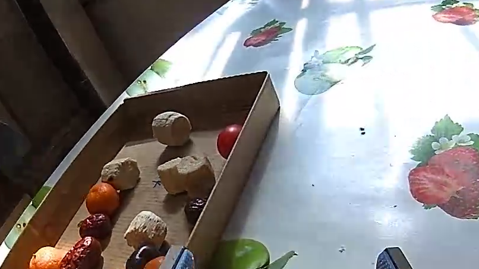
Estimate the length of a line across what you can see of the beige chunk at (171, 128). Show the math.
Real size ≈ 3.8 cm
Edges: (152, 128), (191, 128)
Apparent size = 191 - 152 = 39 px
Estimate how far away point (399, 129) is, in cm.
26.4
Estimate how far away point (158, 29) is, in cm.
173.8
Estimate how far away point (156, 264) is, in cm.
21.0
